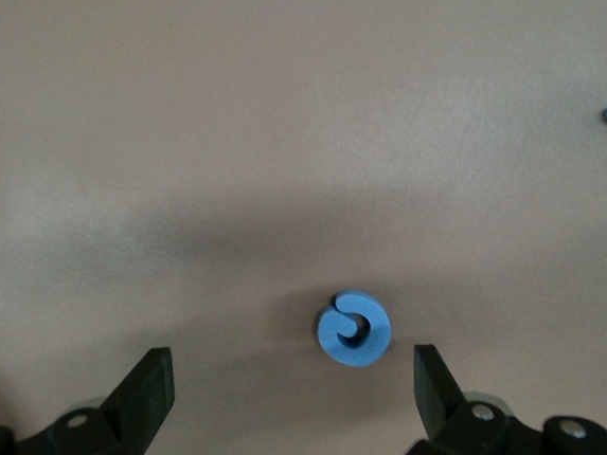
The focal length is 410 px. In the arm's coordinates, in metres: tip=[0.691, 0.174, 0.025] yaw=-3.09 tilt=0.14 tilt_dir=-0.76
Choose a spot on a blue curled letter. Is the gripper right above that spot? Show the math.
Blue curled letter: at (347, 344)
Going straight down, the gripper lands at: (303, 329)
Offset right in the image ~ 0.021 m
Offset up in the image ~ -0.006 m
Image right, in the arm's axes = (cos(yaw), sin(yaw)) = (cos(-3.09), sin(-3.09)) = (-0.999, -0.052)
Image up, in the arm's axes = (-sin(yaw), cos(yaw)) = (0.052, -0.999)
Move = offset right * image right + offset up * image up = 0.021 * (-0.999, -0.052) + (-0.006) * (0.052, -0.999) = (-0.021, 0.005) m
Goal = tip + move = (0.691, 0.174) + (-0.021, 0.005) = (0.670, 0.179) m
Length of the move = sqrt((-0.021)**2 + 0.005**2) = 0.022 m
Lined up (within 0.02 m)? 0.022 >= 0.02, so no
